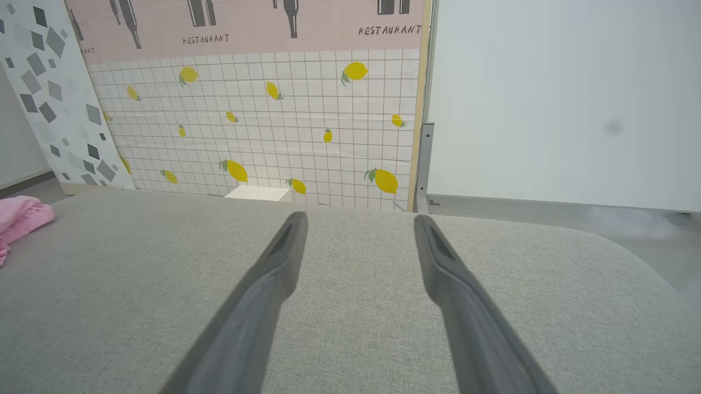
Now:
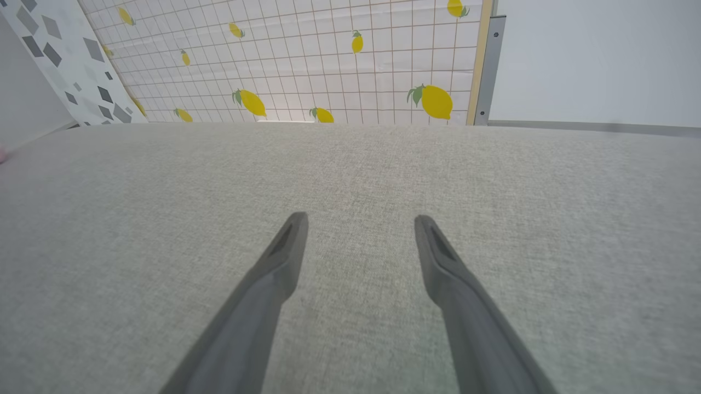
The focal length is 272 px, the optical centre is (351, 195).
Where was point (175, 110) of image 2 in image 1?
[162, 171]
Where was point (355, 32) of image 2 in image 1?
[326, 128]
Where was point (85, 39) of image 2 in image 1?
[87, 105]
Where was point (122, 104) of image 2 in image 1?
[109, 162]
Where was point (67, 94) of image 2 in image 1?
[51, 147]
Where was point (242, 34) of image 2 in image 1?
[236, 120]
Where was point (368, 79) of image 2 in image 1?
[335, 161]
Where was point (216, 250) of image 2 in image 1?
hidden
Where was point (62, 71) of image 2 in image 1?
[53, 127]
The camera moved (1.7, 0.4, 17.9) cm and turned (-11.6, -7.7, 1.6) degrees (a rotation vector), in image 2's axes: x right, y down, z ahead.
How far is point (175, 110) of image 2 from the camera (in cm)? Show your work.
Match in image 1: (162, 171)
Lens distortion: small
Without the rotation = (162, 171) rotated by (11.6, 7.7, -1.6) degrees = (205, 123)
Shift in x = 205 − 175 = 30 px
Pixels from centre = 205 − 351 = -146 px
Depth = (focal length × move right − pixels from centre × move ahead) ÷ shift = (272 × 1.7 − (-146) × 17.9) ÷ 30 = (462.4 − (-2613.4)) ÷ 30 = 3075.8 ÷ 30 = 102.5 cm
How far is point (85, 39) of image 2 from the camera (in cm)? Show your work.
Match in image 1: (87, 105)
Lens distortion: too large to triangulate
Estimated depth ≈ 94.0 cm
